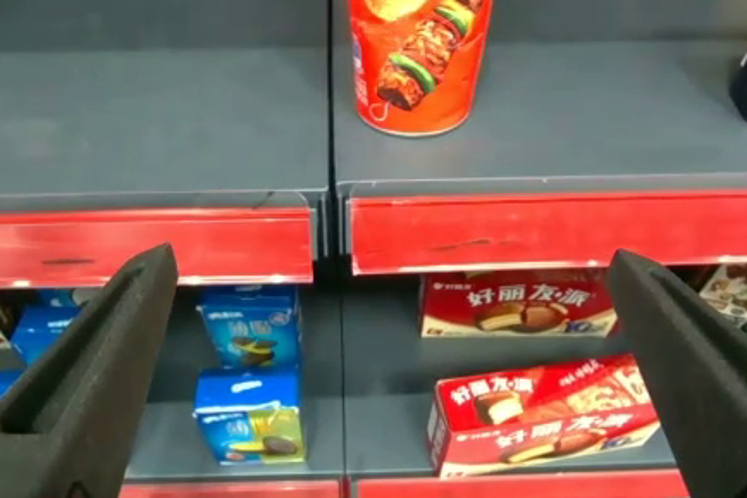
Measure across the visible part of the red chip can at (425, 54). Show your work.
True span: about 6.6 cm
Edges: (353, 54), (482, 54)
Span in the image = 482 - 353 = 129 px
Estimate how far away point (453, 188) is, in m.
0.286
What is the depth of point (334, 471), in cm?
61.8
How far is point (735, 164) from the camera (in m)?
0.288
